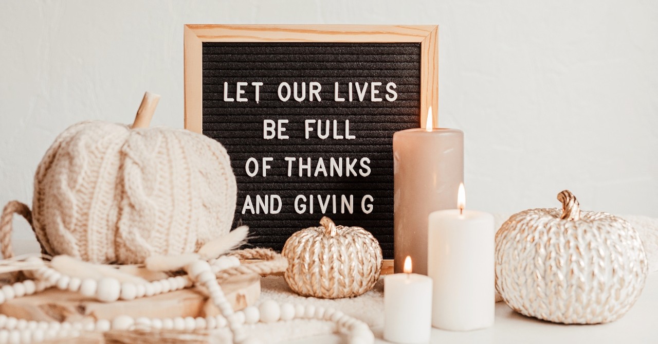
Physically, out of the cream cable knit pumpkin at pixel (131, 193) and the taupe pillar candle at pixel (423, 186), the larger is the cream cable knit pumpkin.
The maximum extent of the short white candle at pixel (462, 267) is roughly 135 millimetres.
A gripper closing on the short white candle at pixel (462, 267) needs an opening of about 62 millimetres.
